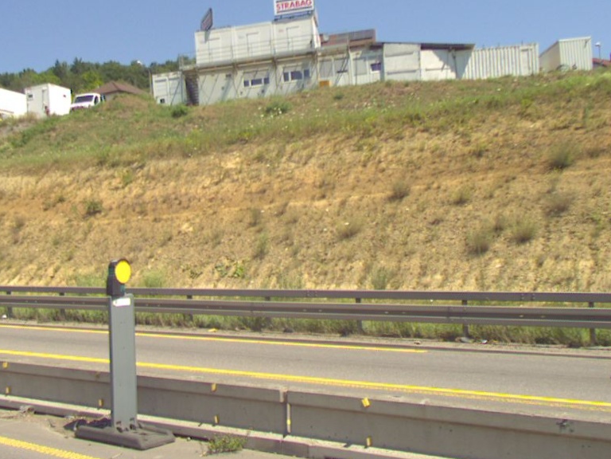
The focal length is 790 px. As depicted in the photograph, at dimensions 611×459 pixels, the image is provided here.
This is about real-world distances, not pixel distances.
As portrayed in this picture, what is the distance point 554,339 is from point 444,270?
19.3ft

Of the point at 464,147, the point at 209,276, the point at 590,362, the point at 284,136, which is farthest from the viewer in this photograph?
the point at 284,136

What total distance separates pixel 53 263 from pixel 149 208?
386 cm

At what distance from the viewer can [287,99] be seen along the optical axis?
49.2 m

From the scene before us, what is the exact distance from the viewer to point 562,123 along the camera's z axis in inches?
938

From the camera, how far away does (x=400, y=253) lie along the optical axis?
20.5 m

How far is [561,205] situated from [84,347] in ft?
38.9

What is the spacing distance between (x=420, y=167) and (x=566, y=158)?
4.15m

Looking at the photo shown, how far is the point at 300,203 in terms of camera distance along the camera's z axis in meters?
24.6

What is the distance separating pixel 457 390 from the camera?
9.43 metres

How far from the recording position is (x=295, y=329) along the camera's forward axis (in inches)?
623

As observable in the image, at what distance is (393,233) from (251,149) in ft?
30.9

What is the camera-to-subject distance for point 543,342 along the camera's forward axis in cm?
1374

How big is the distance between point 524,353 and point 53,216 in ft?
71.3

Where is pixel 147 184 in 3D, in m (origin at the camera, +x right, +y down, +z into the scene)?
(-5.99, -1.65, 29.53)

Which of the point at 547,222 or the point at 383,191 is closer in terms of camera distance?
the point at 547,222

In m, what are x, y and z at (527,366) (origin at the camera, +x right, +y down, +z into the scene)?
(3.02, 1.86, 11.55)

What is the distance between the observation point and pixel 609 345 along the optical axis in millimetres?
13307

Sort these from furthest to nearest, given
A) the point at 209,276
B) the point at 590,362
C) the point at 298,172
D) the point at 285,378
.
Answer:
the point at 298,172 > the point at 209,276 > the point at 590,362 > the point at 285,378

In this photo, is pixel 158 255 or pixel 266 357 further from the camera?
pixel 158 255

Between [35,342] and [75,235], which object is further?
[75,235]

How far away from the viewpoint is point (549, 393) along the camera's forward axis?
9292 mm

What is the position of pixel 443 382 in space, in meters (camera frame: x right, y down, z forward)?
(1.65, 1.82, 9.99)
